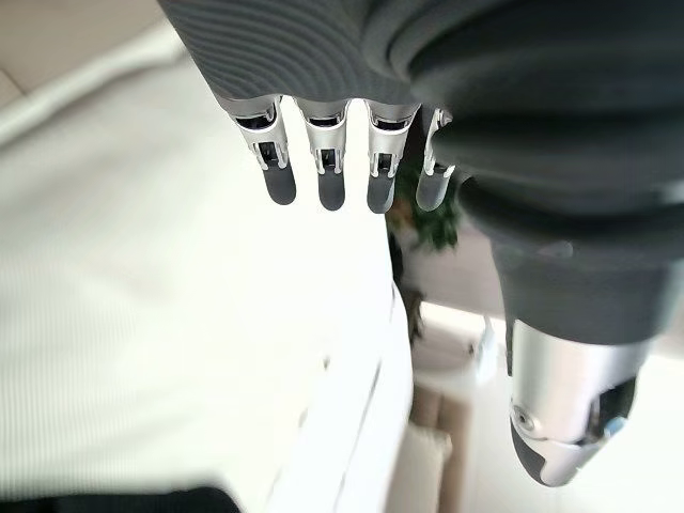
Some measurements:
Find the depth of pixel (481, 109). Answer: 5.6 centimeters
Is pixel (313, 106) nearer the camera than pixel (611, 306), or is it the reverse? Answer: pixel (611, 306)
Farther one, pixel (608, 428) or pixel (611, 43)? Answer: pixel (608, 428)
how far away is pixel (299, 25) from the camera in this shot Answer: 6.3 centimeters
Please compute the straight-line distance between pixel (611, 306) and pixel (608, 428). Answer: 3.4 centimeters
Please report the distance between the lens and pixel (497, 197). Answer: 6.4 centimeters
